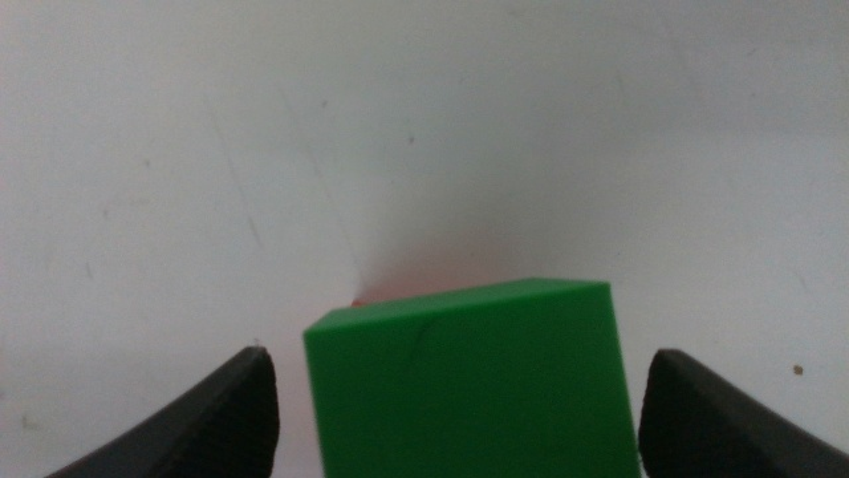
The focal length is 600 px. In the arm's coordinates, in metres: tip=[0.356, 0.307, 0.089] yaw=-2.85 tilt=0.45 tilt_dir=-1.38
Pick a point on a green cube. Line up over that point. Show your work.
Green cube: pixel (464, 387)
Spot straight below the gripper: (458, 397)
Gap right in the picture ≈ -0.001 m
Gap up in the picture ≈ 0.004 m
Picture right, in the arm's axes = (cos(yaw), sin(yaw)) = (cos(-2.85), sin(-2.85)) = (-0.958, -0.287)
Picture up, in the arm's axes = (-sin(yaw), cos(yaw)) = (0.287, -0.958)
Move = gap right · picture right + gap up · picture up = -0.001 · (-0.958, -0.287) + 0.004 · (0.287, -0.958) = (0.002, -0.004) m
New position = tip + move = (0.356, 0.307) + (0.002, -0.004) = (0.358, 0.303) m
Distance to move = √(0.002² + (-0.004)²) = 0.004 m
Lined up before the move (within 0.02 m)? 0.004 < 0.02, so yes
